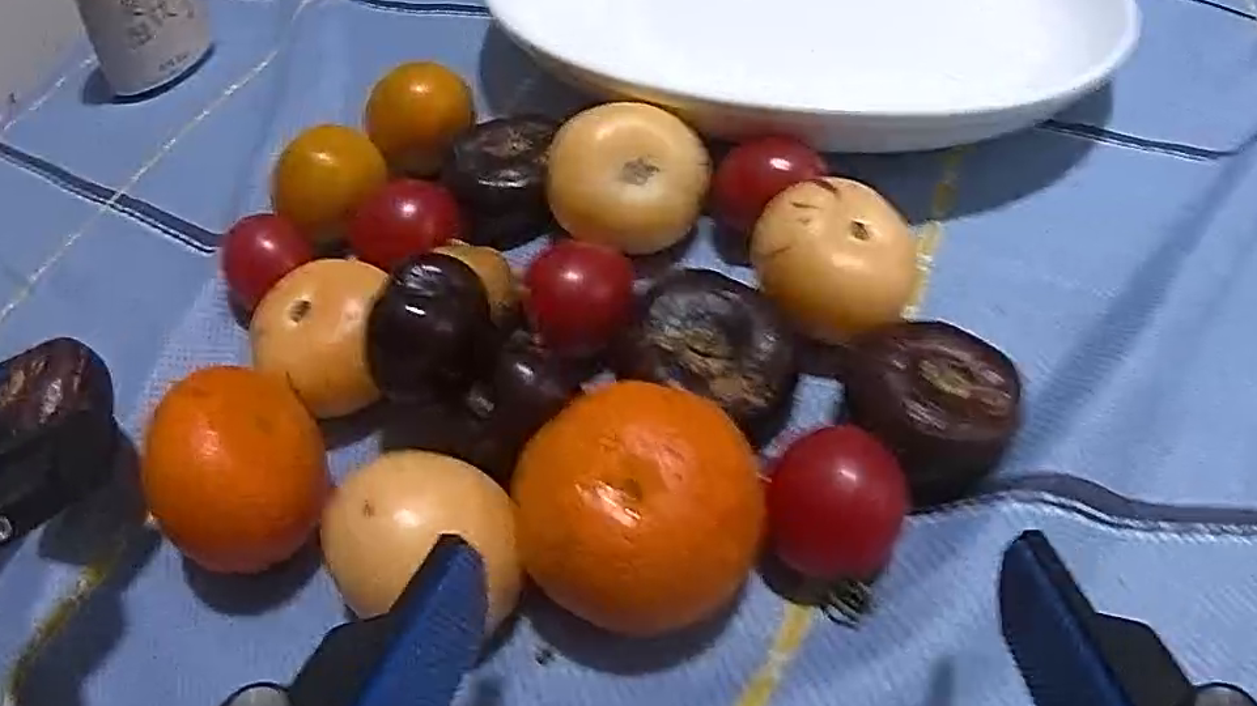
Held up as a printed transparency and seen from its printed side, which side of the orange fruit @ (635, 489) would the dark brown fruit @ (933, 388) be on, right or left? Format: JSON
Answer: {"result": "right"}
Which is nearer the right edge of the frame, the orange fruit @ (635, 489) or the dark brown fruit @ (933, 388)? Format: JSON
Answer: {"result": "the dark brown fruit"}
To get the plate @ (839, 5) out of the picture by the shortest sideways route, do I slide it right or left? Format: JSON
Answer: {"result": "right"}
